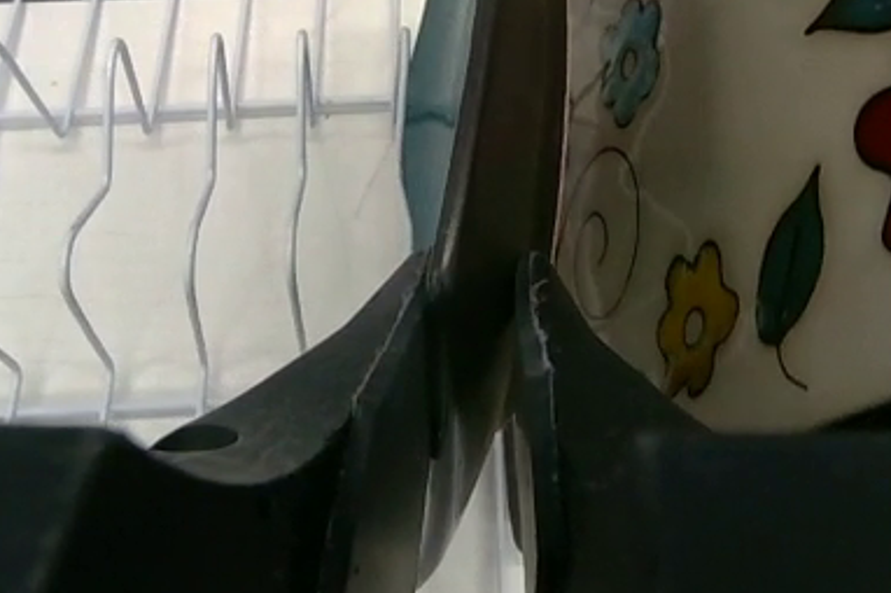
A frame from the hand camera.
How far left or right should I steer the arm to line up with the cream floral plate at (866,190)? Right 0.063 metres
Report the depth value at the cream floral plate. 0.148 metres
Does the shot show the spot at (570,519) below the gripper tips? Yes
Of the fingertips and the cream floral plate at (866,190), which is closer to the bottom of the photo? The fingertips
